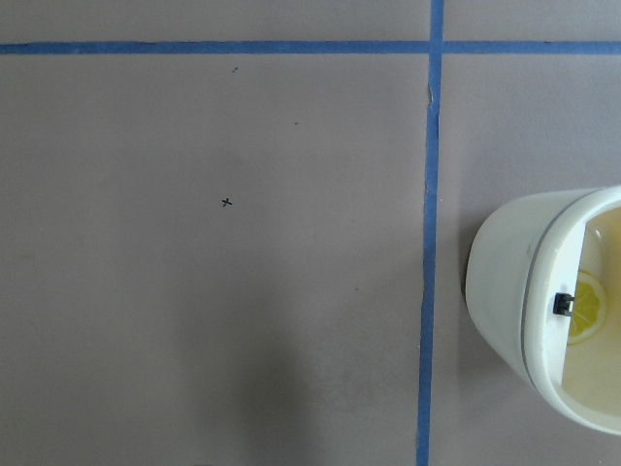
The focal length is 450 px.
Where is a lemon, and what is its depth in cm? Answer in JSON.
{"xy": [589, 305], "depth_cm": 36.2}
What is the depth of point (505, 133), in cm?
36.0
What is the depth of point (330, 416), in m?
0.380
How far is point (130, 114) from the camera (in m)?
0.366
